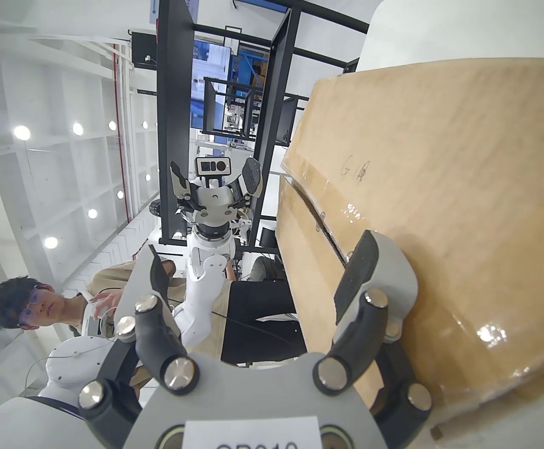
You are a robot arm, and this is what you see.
Measured from the camera, the spot at pixel (347, 164) sits behind the spot at pixel (353, 309) by 0.087 m.
The spot at pixel (494, 233) lies at roughly 0.068 m from the camera.
Relative to the camera, the spot at pixel (460, 281) sits at a depth of 0.074 m.
In the comparison between the spot at pixel (60, 31) and the spot at pixel (131, 335), the closer to the camera is the spot at pixel (131, 335).
The distance between the lens and the spot at pixel (136, 38) is 2.712 m.
Going straight from the spot at pixel (131, 335) to the spot at pixel (494, 233) covers 0.135 m.
The actual distance between the spot at pixel (460, 281) and the spot at pixel (347, 164) is close to 0.112 m.
